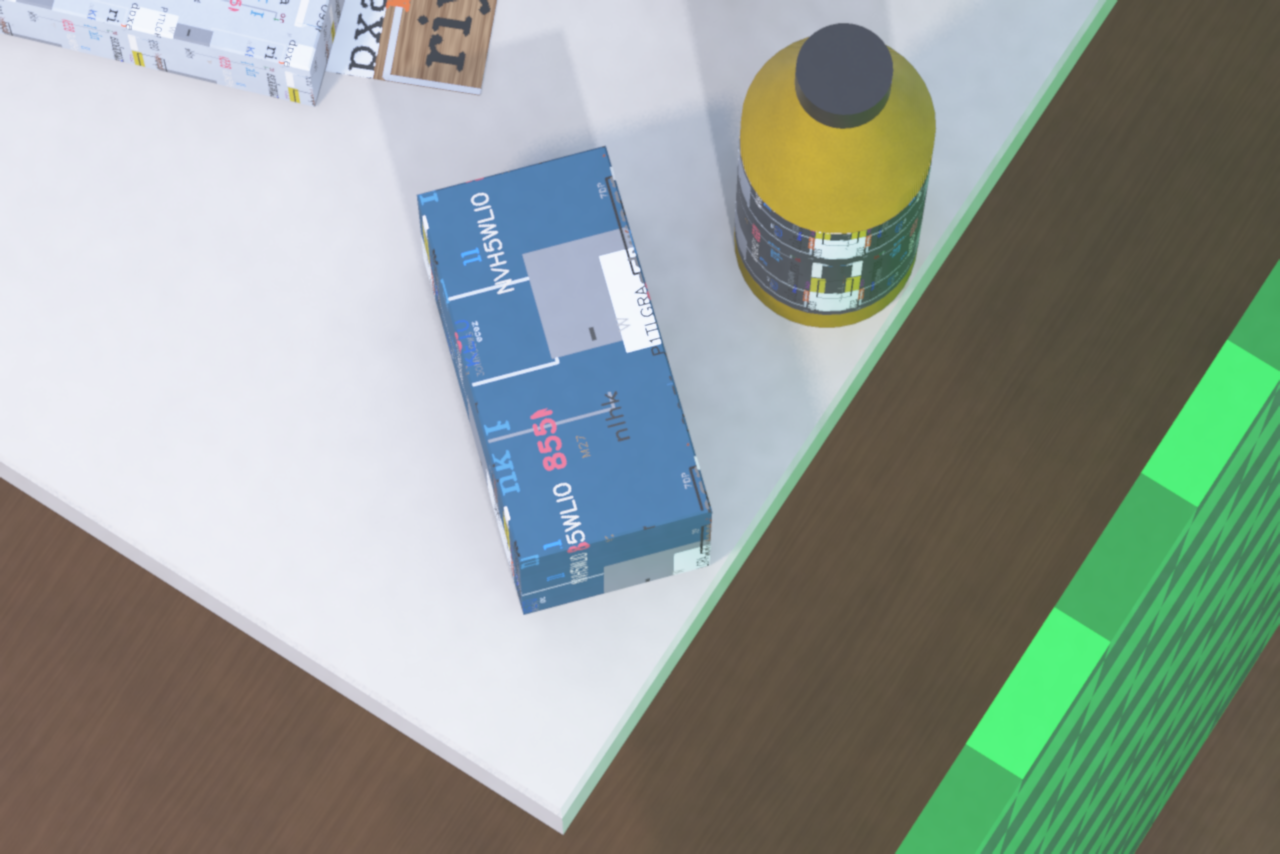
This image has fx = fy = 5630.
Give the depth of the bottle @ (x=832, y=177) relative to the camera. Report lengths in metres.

1.76 m.

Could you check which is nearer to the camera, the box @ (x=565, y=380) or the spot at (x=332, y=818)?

The box @ (x=565, y=380), by the look of it.

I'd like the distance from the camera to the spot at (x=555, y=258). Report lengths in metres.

It's 1.81 m away.

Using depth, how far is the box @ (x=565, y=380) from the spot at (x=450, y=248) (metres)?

Approximately 0.06 m.

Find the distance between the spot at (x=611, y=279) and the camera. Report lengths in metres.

Looks like 1.81 m.

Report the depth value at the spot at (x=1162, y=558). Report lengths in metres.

Approximately 1.71 m.

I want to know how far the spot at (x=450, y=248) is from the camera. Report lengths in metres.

Depth: 1.82 m.

